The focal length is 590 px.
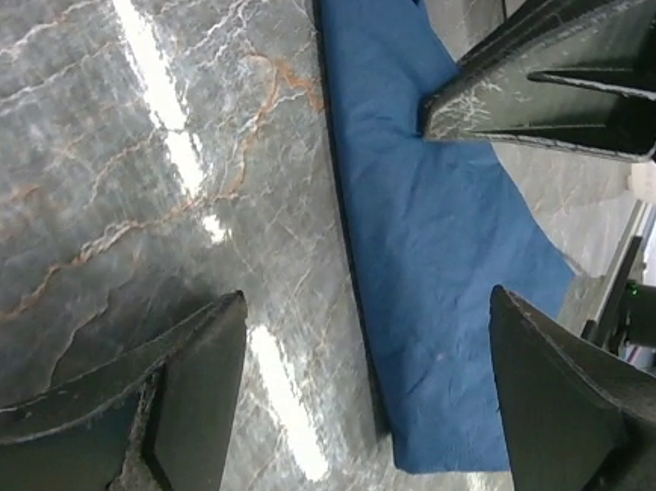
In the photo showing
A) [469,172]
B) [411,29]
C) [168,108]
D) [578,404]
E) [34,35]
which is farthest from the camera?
[469,172]

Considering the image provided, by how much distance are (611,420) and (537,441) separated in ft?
0.114

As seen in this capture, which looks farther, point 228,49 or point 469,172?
point 469,172

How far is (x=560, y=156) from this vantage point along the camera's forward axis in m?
0.373

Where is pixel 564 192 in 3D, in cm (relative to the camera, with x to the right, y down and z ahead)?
(16.1, -3.6, 39.2)

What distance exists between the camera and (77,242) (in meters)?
0.121

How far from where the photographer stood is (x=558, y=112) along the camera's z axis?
7.44 inches

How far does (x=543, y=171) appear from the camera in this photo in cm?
35.0

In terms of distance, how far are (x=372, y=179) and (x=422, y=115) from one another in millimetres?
25

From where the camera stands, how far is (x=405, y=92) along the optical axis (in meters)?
0.177

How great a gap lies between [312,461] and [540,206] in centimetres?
22.7

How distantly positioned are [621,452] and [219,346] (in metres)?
0.080

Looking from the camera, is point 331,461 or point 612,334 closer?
point 331,461

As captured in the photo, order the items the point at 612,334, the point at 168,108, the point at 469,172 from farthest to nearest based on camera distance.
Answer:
the point at 612,334
the point at 469,172
the point at 168,108

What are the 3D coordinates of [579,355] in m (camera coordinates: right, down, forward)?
(0.042, 0.019, 0.097)

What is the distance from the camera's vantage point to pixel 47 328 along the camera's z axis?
11.8cm

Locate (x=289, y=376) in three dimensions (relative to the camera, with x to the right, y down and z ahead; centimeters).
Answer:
(-1.1, 3.9, 17.9)

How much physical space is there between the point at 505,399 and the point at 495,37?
0.362 ft

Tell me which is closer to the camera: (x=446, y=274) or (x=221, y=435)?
(x=221, y=435)

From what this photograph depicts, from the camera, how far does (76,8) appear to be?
0.114 meters

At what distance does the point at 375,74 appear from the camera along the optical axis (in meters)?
0.172

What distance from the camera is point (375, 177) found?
18.4cm

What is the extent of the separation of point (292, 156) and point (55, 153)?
0.068 metres
